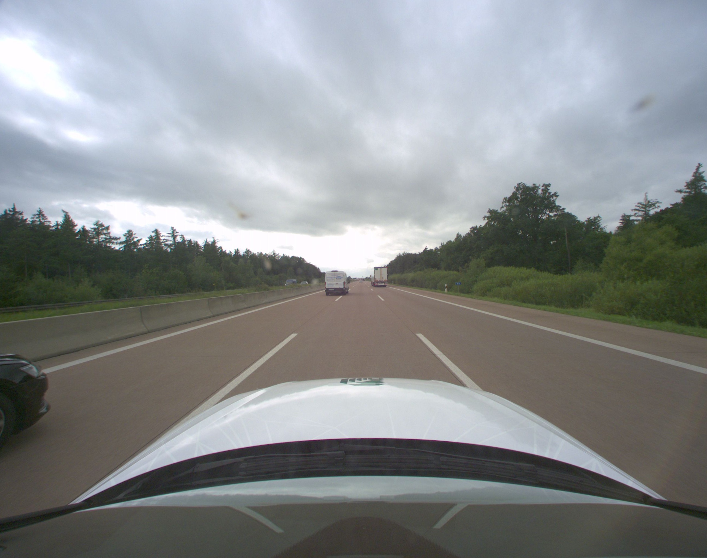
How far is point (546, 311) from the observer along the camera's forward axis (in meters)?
11.7

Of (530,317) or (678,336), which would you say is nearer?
(678,336)

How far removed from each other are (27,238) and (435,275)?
3829 inches

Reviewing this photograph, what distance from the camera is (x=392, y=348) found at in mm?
5800

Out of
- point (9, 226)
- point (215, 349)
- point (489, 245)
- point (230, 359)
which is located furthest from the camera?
point (9, 226)

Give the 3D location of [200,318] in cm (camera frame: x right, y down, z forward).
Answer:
(-636, 163, 1063)

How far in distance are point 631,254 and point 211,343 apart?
24.5 meters

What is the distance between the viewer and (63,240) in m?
71.5

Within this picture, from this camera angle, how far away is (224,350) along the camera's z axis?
588cm

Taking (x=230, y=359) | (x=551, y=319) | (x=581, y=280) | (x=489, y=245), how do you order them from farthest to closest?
(x=489, y=245) > (x=581, y=280) > (x=551, y=319) > (x=230, y=359)

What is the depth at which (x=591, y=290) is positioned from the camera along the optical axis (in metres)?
18.1

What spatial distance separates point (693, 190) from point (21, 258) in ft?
574

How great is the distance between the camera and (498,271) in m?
31.9

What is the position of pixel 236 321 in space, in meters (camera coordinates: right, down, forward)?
(-4.58, 1.64, 9.91)

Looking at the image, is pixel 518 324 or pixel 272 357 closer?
pixel 272 357

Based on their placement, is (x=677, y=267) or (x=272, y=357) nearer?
(x=272, y=357)

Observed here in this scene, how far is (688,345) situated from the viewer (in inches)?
225

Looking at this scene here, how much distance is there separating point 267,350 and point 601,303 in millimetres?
16985

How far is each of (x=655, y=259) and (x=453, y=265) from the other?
195 ft

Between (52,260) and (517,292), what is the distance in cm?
10699

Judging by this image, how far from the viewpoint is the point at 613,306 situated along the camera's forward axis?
43.2 feet

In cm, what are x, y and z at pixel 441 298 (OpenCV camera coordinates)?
(624, 156, 1979)

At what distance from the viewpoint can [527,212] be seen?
51346mm
